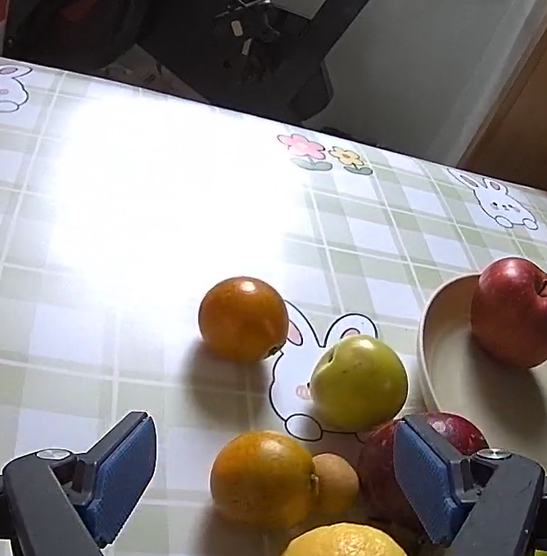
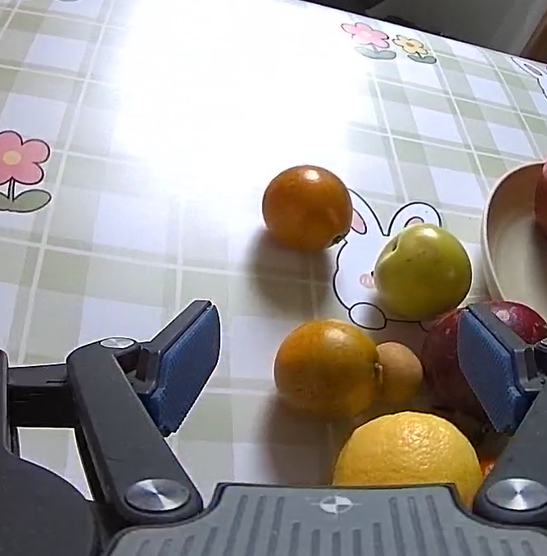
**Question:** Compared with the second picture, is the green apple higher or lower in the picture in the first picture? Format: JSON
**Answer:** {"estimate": "lower"}

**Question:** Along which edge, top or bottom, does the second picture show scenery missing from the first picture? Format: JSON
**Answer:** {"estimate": "bottom"}

